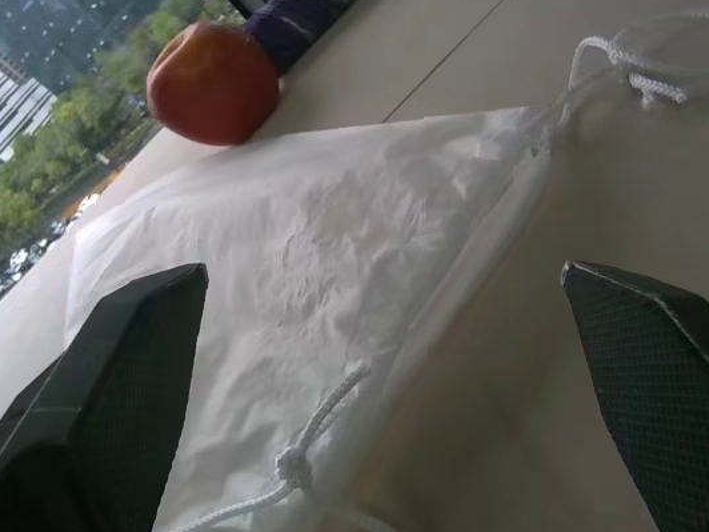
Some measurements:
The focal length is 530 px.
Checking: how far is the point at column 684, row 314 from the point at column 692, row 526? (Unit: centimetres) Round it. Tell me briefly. approx 3cm
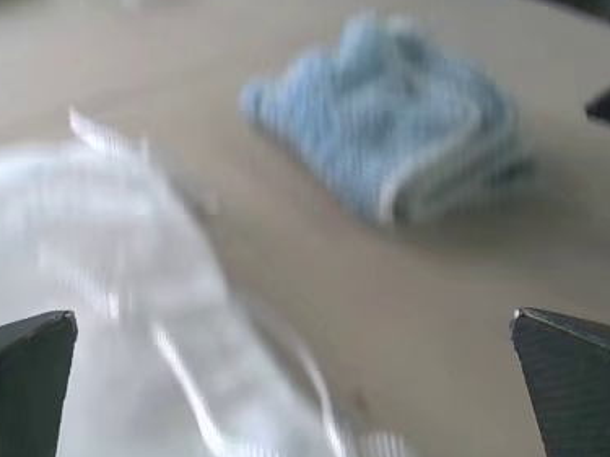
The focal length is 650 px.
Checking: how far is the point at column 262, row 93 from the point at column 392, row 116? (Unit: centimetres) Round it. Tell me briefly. approx 8cm
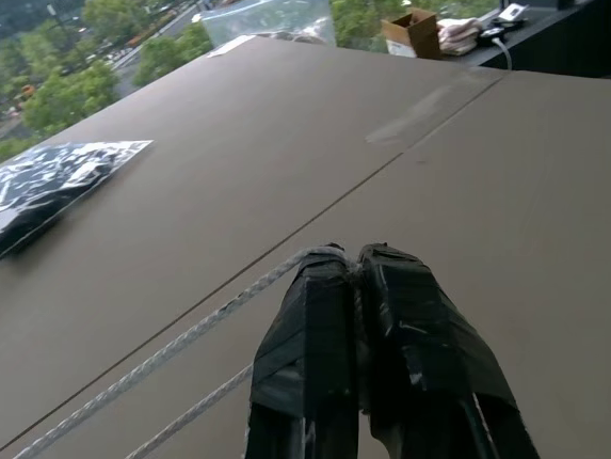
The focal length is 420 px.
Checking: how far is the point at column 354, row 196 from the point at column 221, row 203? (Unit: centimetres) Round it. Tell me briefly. approx 10cm
